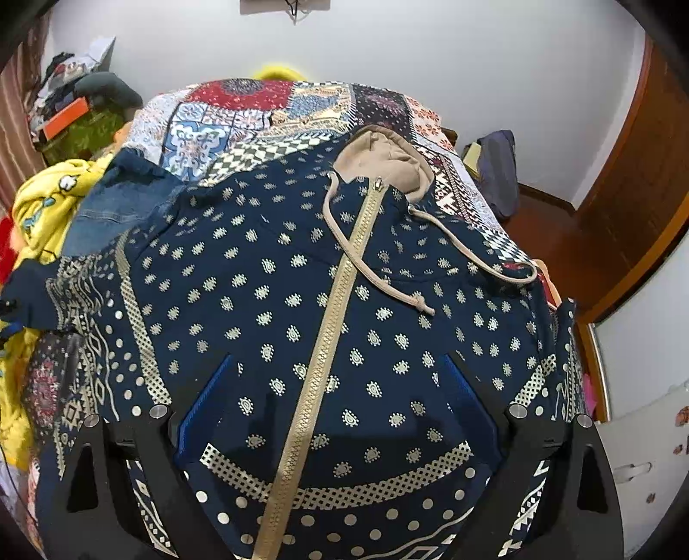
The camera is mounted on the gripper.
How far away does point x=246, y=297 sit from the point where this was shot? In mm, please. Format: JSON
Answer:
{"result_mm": 192}
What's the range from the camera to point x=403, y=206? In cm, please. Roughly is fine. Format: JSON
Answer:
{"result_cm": 24}
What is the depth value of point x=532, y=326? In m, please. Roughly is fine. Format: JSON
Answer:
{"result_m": 0.19}
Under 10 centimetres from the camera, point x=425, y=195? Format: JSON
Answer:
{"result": false}
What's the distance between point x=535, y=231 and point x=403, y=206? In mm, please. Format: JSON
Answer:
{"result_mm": 1434}
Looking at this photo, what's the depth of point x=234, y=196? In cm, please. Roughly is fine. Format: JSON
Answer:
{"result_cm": 23}
